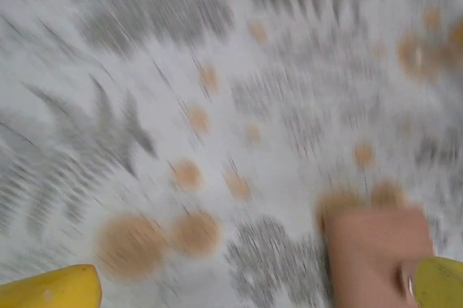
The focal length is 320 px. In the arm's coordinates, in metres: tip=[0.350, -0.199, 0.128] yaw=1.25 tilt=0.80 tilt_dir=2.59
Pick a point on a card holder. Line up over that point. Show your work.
Card holder: pixel (377, 278)
Spot straight below the gripper: (215, 272)
Gap right in the picture ≈ 0.103 m
Gap up in the picture ≈ -0.006 m
Picture right, in the arm's axes = (cos(yaw), sin(yaw)) = (cos(1.25), sin(1.25)) = (0.315, 0.949)
Picture up, in the arm's axes = (-sin(yaw), cos(yaw)) = (-0.949, 0.315)
Move = gap right × picture right + gap up × picture up = 0.103 × (0.315, 0.949) + (-0.006) × (-0.949, 0.315) = (0.038, 0.096) m
Goal = tip + move = (0.350, -0.199) + (0.038, 0.096) = (0.388, -0.103) m
Length of the move = √(0.038² + 0.096²) = 0.103 m
Lined up already (within 0.02 m)? 0.103 ≥ 0.02, so no
